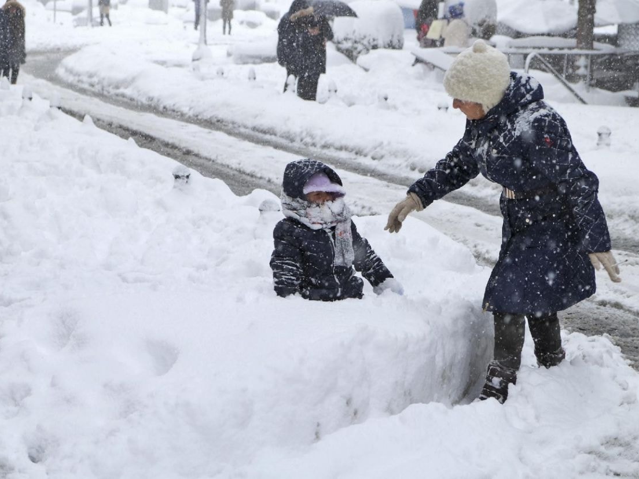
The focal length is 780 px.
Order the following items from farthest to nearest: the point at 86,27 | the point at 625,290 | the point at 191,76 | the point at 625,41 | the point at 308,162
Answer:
1. the point at 86,27
2. the point at 625,41
3. the point at 191,76
4. the point at 625,290
5. the point at 308,162

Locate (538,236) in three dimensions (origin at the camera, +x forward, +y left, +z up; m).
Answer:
(3.42, -0.96, 0.01)

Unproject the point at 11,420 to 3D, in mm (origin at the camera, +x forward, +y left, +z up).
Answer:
(3135, 1241, -728)

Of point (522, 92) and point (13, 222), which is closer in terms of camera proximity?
point (522, 92)

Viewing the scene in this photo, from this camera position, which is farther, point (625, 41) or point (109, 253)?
point (625, 41)

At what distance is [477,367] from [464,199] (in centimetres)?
447

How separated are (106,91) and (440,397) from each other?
45.5 ft

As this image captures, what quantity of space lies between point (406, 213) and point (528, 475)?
1473 mm

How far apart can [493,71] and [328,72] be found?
16.0m

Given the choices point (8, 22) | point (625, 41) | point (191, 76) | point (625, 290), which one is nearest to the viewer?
point (625, 290)

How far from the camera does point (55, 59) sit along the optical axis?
881 inches

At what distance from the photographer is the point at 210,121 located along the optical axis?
1260 cm

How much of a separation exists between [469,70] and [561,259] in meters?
0.91

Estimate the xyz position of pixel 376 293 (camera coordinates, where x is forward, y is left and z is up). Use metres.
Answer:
(3.98, -0.29, -0.27)

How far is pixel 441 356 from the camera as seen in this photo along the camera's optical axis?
3485 millimetres

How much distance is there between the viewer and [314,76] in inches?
519

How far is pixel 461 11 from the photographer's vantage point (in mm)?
20171

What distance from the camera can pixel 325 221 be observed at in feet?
12.3

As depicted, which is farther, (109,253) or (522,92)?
(109,253)

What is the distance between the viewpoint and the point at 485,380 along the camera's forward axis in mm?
3604

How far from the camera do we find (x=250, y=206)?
6.35m

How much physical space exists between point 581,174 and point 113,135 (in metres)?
6.63

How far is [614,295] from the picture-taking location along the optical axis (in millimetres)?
5302
